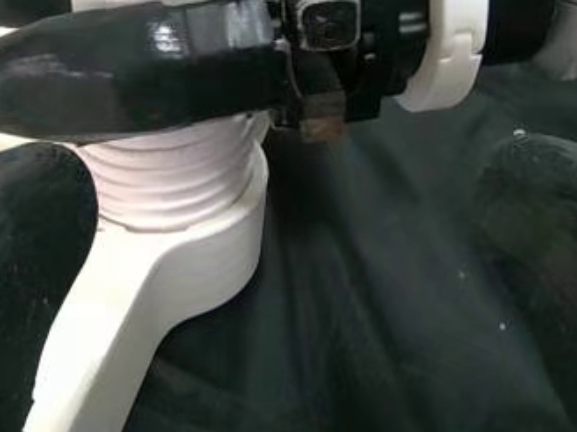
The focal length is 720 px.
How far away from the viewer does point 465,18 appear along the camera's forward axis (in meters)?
0.14

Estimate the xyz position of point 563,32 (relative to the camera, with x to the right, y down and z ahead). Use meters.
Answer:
(0.062, -0.042, 0.162)

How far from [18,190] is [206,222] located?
0.10 meters

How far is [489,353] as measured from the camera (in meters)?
0.18

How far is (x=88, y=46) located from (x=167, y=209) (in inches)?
2.07

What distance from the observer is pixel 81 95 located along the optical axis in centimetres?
13.0

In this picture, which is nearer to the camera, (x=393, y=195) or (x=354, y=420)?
(x=354, y=420)

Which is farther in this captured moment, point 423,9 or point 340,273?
point 340,273

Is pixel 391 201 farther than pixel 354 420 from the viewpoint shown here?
Yes

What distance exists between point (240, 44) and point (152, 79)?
0.02 m

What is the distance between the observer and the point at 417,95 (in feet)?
0.53

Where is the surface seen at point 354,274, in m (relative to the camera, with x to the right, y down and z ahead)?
(0.017, 0.015, 0.197)

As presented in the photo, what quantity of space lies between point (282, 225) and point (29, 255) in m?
0.14

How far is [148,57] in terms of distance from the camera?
0.417 feet

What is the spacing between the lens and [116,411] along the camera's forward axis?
0.513 feet

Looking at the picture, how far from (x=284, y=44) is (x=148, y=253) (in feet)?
0.20

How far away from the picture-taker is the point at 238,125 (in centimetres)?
16.7

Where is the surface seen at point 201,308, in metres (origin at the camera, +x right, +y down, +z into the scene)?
(-0.022, 0.023, 0.183)

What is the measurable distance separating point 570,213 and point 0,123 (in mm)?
106

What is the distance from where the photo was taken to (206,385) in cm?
16.9

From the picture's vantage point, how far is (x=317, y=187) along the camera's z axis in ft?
0.73
